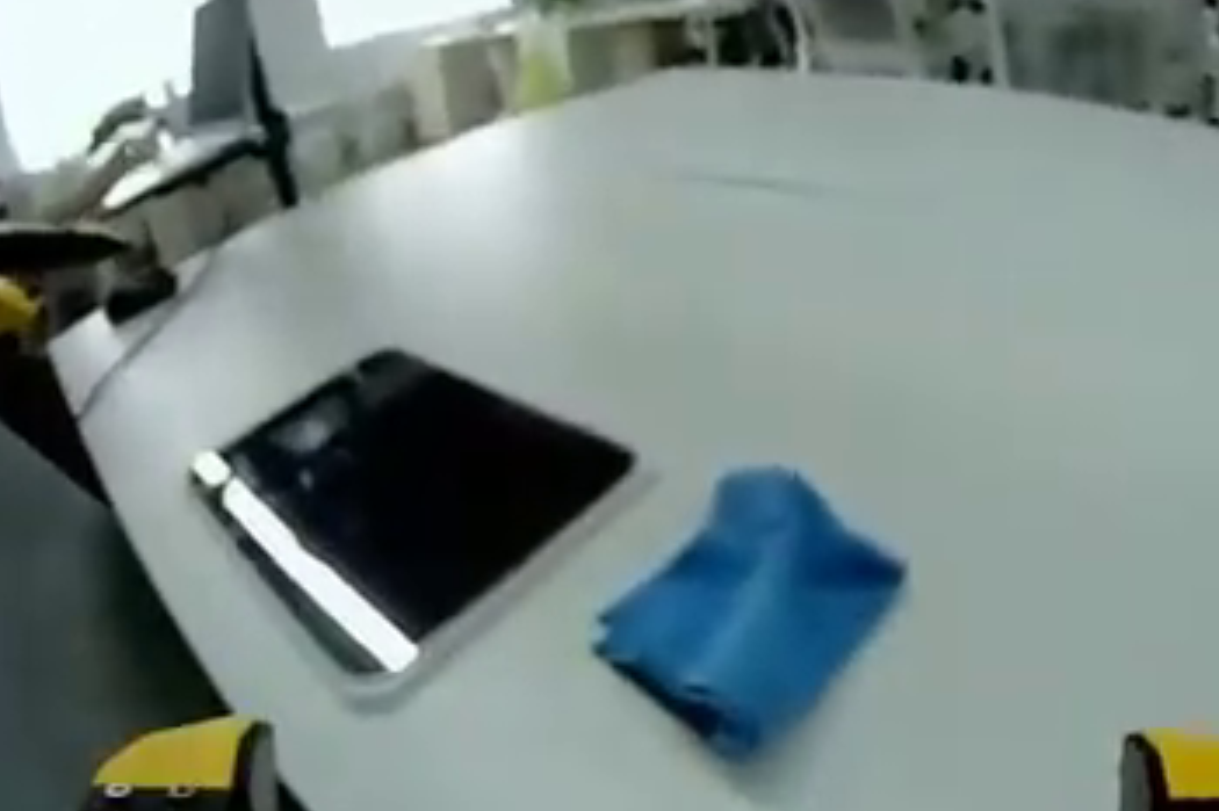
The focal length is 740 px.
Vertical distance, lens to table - 0.204 m.
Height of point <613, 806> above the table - 0.000 m.
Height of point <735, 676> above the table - 0.027 m.
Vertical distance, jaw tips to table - 0.086 m.
